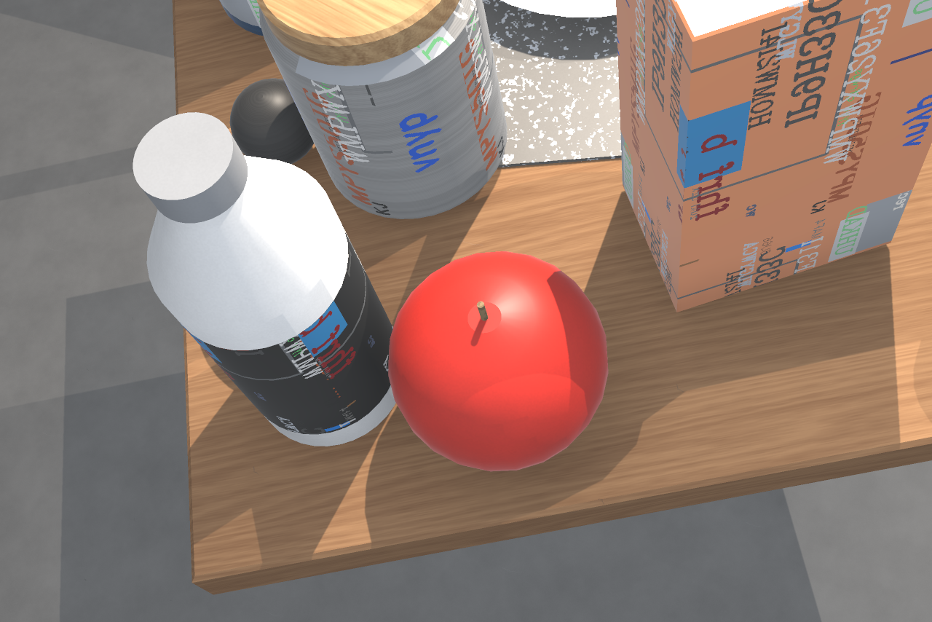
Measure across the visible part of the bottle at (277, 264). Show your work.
Physical size ≈ 6.2 cm
Edge pixels: (194, 338), (336, 213)
Size in pixels = √((336 - 194)² + (338 - 213)²) = 189 px
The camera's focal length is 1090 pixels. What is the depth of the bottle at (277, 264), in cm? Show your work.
Depth = focal length · physical size / size in pixels = 1090 · 6.2 / 189 = 35.8 cm
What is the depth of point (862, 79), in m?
0.333
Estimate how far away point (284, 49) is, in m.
0.401
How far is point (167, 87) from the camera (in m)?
1.472
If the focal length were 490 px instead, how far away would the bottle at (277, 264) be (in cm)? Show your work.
Depth = focal length · physical size / size in pixels = 490 · 6.2 / 189 = 16.1 cm
